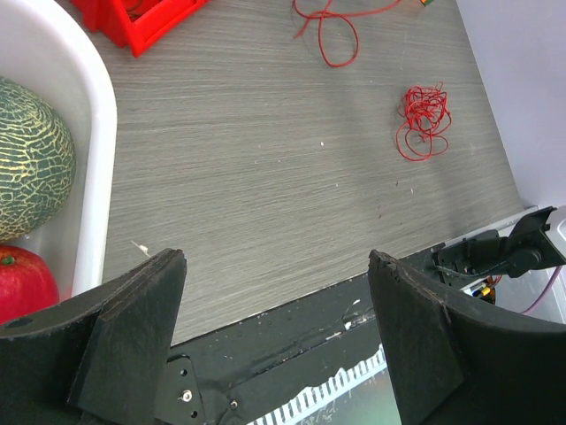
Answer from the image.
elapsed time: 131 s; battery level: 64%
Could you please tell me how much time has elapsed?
The elapsed time is 131 seconds.
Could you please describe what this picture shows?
A gripper with two dark fingers is above a grey wood-grain surface with red string on it, next to a white container holding a netted green item and a round red one, with part of a red container at the top.
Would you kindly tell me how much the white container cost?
Can't tell from the photo
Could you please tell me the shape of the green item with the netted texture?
Rounded, like a melon
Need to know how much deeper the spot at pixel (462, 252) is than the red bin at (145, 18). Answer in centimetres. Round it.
About 24 centimeters
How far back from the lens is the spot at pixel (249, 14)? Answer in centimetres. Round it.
About 47 centimeters
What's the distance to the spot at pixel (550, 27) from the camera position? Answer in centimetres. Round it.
About 69 centimeters
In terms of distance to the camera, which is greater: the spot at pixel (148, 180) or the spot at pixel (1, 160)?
The spot at pixel (148, 180)
